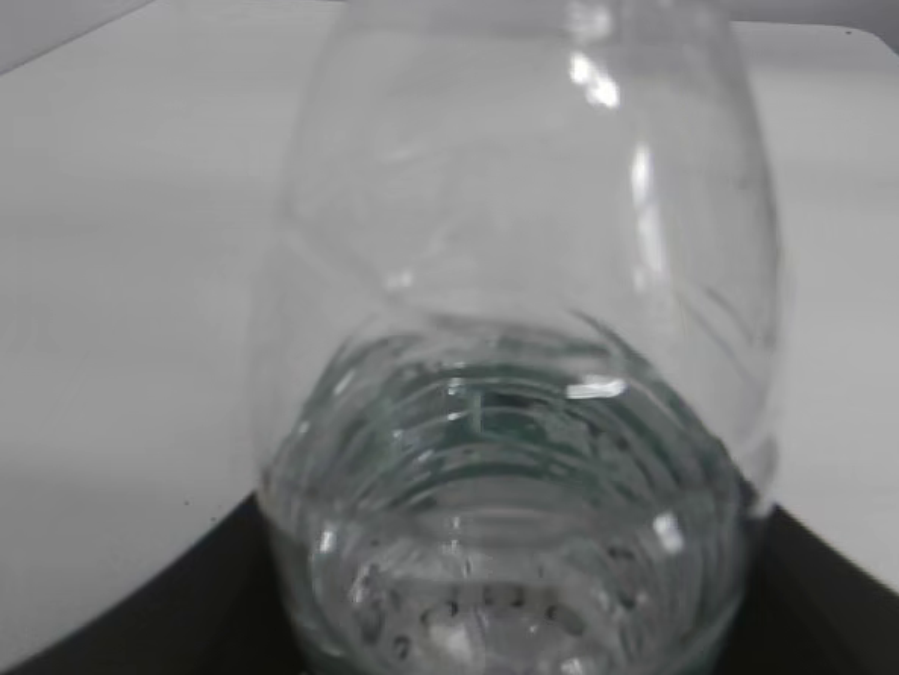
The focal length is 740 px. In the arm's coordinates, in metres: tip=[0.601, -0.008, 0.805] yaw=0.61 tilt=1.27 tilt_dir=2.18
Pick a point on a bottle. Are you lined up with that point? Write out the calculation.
Bottle: pixel (516, 328)
Spot straight below the gripper: below the picture
Offset right in the picture ≈ 0.009 m
Offset up in the picture ≈ 0.137 m
Picture right, in the arm's axes = (cos(yaw), sin(yaw)) = (cos(0.61), sin(0.61)) = (0.820, 0.573)
Picture up, in the arm's axes = (-sin(yaw), cos(yaw)) = (-0.573, 0.820)
Move = offset right · picture right + offset up · picture up = 0.009 · (0.820, 0.573) + 0.137 · (-0.573, 0.820) = (-0.071, 0.117) m
Goal = tip + move = (0.601, -0.008) + (-0.071, 0.117) = (0.530, 0.109) m
Length of the move = √((-0.071)² + 0.117²) = 0.137 m
Lined up (within 0.02 m)? 0.137 ≥ 0.02, so no
